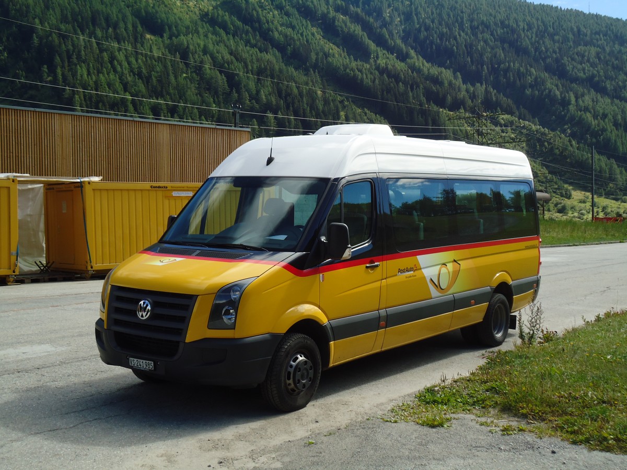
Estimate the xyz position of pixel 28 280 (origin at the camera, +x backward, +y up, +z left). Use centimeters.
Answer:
(-1825, -121, 755)

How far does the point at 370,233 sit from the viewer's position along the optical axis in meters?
7.09

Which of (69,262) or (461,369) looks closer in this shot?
(461,369)

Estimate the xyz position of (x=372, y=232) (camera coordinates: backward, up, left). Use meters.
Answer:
(-7.11, 0.03, -0.61)

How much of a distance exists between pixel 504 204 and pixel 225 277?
532 cm

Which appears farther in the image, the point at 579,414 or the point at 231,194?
the point at 231,194

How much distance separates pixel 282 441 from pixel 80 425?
1.73 metres

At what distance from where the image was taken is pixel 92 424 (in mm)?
5781

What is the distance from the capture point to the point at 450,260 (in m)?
8.38

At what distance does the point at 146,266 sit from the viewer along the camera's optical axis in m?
6.25

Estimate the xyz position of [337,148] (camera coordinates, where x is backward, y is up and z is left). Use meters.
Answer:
(-7.00, 0.88, -0.25)

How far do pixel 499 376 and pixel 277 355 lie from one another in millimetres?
2383

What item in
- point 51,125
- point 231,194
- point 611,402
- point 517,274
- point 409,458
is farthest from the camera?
point 51,125

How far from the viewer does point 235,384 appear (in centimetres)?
575

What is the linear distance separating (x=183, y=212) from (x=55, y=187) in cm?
1394

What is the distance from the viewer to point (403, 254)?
752 centimetres

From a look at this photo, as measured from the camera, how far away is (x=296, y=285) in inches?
241

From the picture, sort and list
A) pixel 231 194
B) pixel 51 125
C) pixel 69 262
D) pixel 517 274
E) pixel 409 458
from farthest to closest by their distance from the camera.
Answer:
pixel 51 125
pixel 69 262
pixel 517 274
pixel 231 194
pixel 409 458

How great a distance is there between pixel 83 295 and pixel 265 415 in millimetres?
9493

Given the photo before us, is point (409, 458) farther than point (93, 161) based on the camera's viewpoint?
No

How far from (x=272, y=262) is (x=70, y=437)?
2.15 metres

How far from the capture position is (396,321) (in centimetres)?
741

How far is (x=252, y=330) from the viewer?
5.76 m
